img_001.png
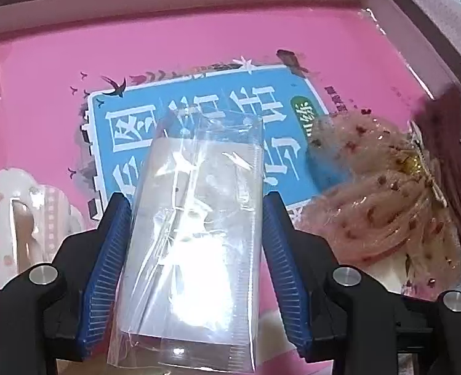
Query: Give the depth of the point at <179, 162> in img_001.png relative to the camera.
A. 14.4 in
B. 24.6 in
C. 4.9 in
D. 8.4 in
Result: C.
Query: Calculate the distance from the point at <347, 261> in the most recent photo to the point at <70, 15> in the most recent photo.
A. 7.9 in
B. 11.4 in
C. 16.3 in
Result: A.
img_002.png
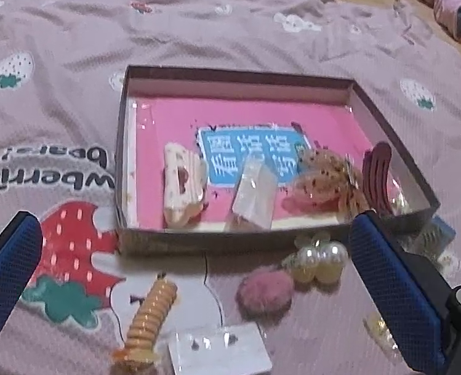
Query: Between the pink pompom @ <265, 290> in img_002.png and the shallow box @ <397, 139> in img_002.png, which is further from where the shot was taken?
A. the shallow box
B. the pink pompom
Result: A.
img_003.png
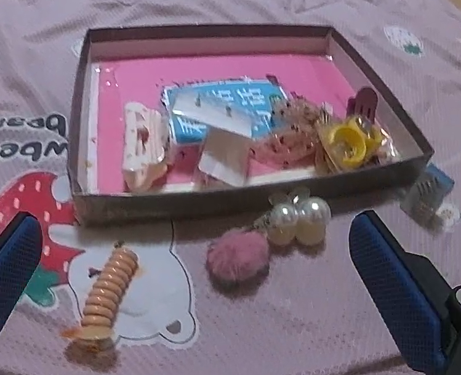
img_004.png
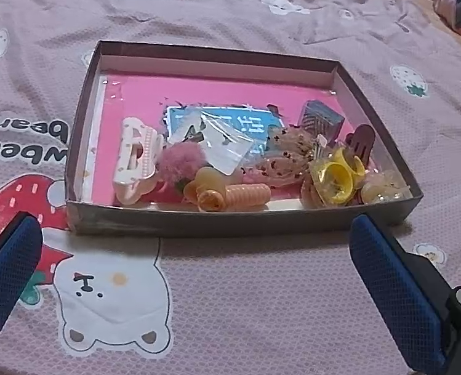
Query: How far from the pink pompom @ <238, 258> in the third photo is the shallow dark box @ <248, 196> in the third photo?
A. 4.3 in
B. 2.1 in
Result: B.
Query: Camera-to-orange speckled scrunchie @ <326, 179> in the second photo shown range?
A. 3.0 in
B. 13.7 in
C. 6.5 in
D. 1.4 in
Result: B.
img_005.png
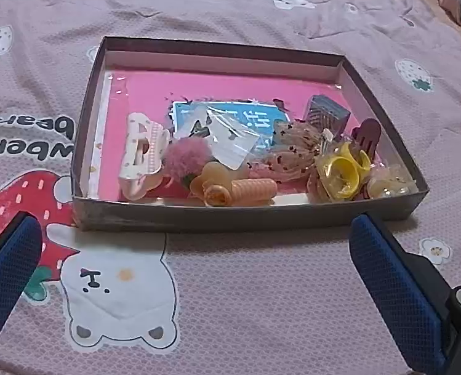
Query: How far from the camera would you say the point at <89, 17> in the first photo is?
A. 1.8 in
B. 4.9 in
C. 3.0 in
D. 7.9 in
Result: D.
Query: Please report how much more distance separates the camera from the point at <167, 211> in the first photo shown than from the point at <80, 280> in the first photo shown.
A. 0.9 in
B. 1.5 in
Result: B.
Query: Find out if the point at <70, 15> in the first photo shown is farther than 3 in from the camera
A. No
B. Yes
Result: B.
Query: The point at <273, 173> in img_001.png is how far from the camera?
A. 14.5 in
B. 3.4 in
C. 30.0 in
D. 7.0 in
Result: D.
